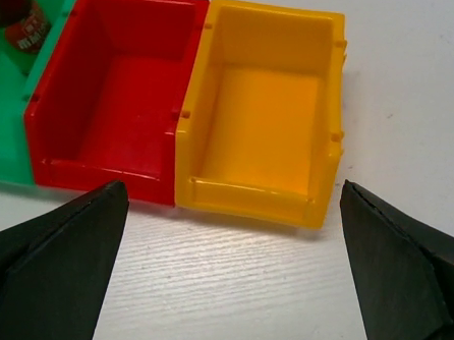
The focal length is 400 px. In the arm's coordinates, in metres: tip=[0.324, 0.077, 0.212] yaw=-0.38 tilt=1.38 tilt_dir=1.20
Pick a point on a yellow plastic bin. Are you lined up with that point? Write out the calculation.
Yellow plastic bin: pixel (260, 128)
Spot straight below the gripper: (250, 282)
Offset right in the image ≈ 0.007 m
Offset up in the image ≈ 0.141 m
Image right, in the arm's axes = (cos(yaw), sin(yaw)) = (cos(-0.38), sin(-0.38)) = (0.929, -0.371)
Image up, in the arm's axes = (-sin(yaw), cos(yaw)) = (0.371, 0.929)
Move = offset right × image right + offset up × image up = 0.007 × (0.929, -0.371) + 0.141 × (0.371, 0.929) = (0.059, 0.128) m
Target = tip + move = (0.324, 0.077) + (0.059, 0.128) = (0.383, 0.205) m
Length of the move = √(0.059² + 0.128²) = 0.141 m
Lined up (within 0.02 m)? 0.141 ≥ 0.02, so no
